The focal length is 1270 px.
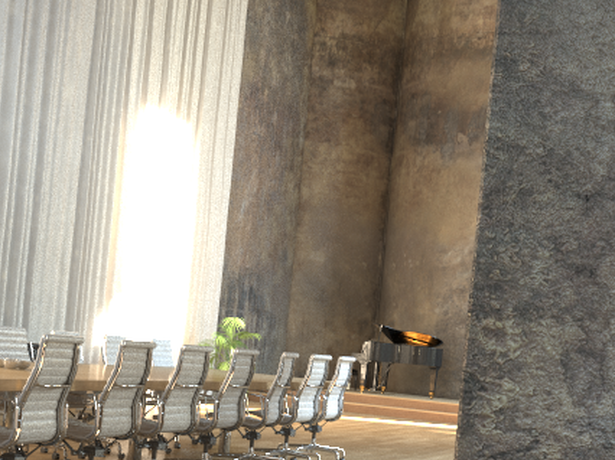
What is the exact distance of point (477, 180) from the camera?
24.6 metres

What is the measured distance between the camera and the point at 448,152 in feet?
82.0

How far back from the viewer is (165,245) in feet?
65.1

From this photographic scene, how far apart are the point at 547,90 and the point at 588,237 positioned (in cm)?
35

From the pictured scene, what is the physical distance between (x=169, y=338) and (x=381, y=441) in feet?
18.6

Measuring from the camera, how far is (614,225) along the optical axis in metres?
2.86

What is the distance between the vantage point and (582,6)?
294 centimetres

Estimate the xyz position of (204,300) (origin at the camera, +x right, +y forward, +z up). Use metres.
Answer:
(-1.74, 21.33, -1.20)

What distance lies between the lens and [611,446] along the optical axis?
110 inches

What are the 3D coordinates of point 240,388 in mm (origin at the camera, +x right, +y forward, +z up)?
(-502, 9420, -1190)

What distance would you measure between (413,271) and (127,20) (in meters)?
9.19

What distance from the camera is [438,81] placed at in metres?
25.4

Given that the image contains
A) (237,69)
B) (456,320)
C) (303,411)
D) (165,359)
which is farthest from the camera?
(456,320)

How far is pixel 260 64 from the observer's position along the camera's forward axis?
23562mm

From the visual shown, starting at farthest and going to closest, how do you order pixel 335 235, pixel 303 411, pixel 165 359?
pixel 335 235
pixel 165 359
pixel 303 411

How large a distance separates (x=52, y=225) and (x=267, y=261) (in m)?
8.35

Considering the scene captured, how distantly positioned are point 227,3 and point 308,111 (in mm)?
4963

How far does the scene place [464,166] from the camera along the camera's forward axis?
24.7 metres

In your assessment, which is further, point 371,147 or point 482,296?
point 371,147

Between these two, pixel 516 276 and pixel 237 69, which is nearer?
pixel 516 276

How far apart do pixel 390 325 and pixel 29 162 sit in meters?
11.4

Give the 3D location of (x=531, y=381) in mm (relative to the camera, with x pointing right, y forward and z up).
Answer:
(509, 2871, -345)

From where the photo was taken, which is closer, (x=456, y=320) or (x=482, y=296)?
(x=482, y=296)
